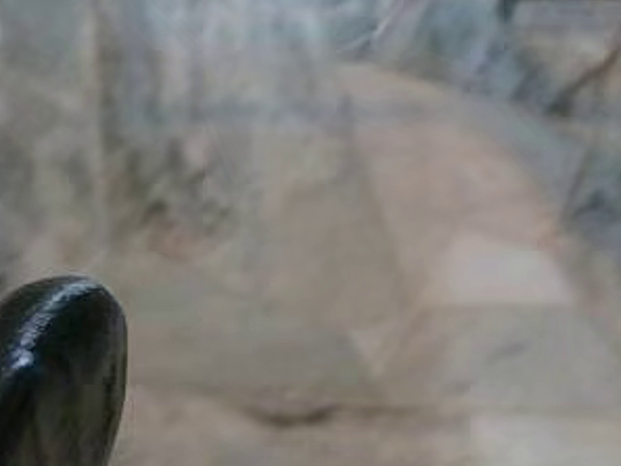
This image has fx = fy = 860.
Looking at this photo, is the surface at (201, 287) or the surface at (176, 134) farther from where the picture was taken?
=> The surface at (176, 134)
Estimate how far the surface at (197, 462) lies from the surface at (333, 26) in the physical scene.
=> 61.9 centimeters
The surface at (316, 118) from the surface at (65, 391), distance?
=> 96.8 centimeters
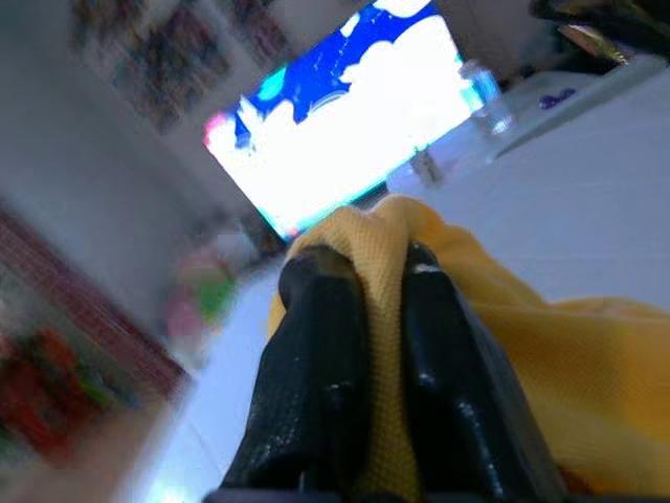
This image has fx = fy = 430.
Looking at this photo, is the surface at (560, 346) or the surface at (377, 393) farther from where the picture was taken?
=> The surface at (560, 346)
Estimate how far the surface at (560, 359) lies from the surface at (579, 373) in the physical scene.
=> 0.5 centimeters
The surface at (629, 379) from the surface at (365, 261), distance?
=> 7.0 centimeters
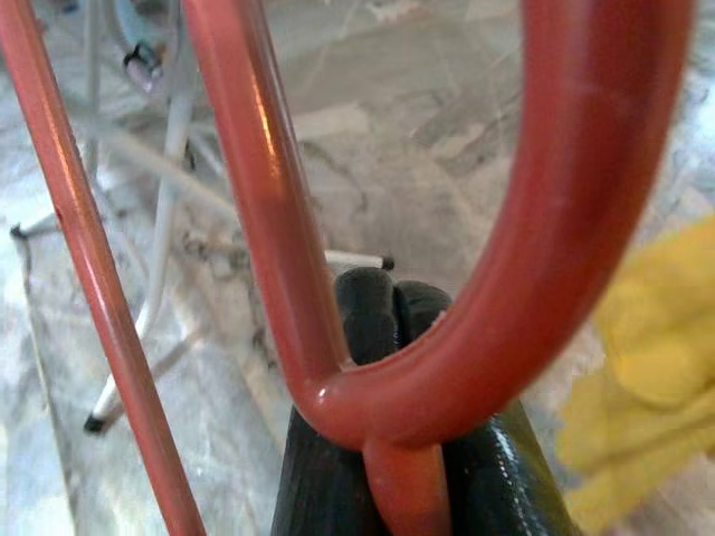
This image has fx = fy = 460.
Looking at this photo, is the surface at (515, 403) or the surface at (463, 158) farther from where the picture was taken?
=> The surface at (463, 158)
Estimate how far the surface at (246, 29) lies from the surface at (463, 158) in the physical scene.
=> 108.1 centimeters
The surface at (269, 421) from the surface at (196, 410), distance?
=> 12.6 centimeters
